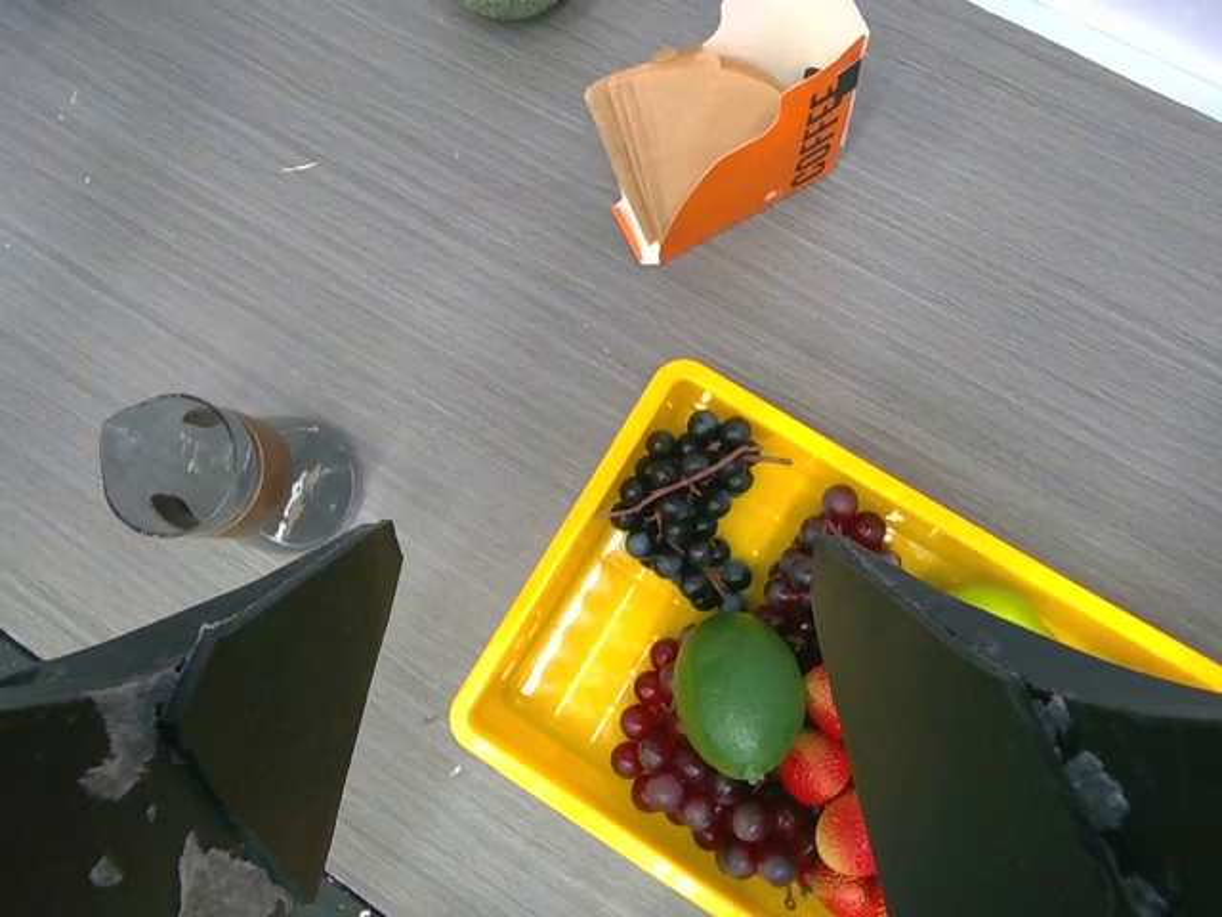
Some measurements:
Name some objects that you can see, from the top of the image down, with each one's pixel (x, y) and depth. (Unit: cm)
1. brown paper coffee filter: [699, 107]; 42.6 cm
2. brown paper coffee filter: [602, 107]; 41.3 cm
3. brown paper coffee filter: [625, 107]; 41.6 cm
4. orange coffee filter box: [697, 142]; 44.2 cm
5. red grape bunch: [673, 505]; 42.1 cm
6. red grape bunch: [787, 610]; 41.6 cm
7. yellow tray: [543, 702]; 46.0 cm
8. red strawberry: [818, 768]; 36.4 cm
9. red grape bunch: [751, 831]; 37.7 cm

